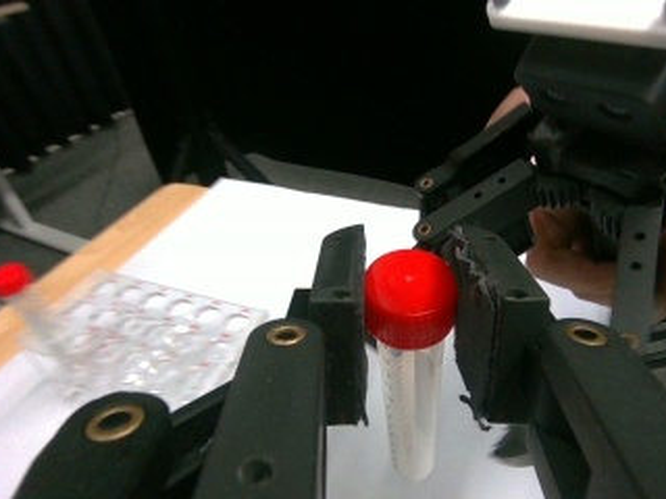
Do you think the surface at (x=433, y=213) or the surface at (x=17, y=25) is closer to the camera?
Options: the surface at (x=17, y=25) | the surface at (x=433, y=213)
the surface at (x=433, y=213)
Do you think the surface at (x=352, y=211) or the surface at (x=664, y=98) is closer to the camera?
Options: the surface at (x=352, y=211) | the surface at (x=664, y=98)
the surface at (x=664, y=98)
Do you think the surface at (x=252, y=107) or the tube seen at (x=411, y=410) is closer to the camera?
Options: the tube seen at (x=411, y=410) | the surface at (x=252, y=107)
the tube seen at (x=411, y=410)
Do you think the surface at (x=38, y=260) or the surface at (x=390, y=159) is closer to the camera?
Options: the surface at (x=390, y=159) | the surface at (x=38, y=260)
the surface at (x=390, y=159)
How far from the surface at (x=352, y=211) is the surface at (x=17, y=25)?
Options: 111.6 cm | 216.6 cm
216.6 cm
